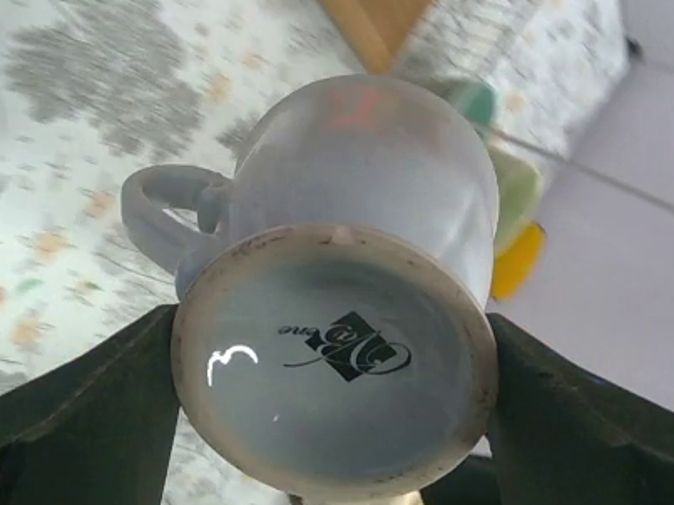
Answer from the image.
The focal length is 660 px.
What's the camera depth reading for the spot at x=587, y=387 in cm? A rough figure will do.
10 cm
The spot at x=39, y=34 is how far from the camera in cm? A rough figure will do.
30 cm
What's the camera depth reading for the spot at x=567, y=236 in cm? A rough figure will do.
85 cm
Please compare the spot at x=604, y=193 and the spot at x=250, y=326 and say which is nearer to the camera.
the spot at x=250, y=326
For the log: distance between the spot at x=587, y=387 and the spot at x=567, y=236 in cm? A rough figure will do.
80 cm
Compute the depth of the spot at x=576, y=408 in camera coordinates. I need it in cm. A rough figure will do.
9 cm
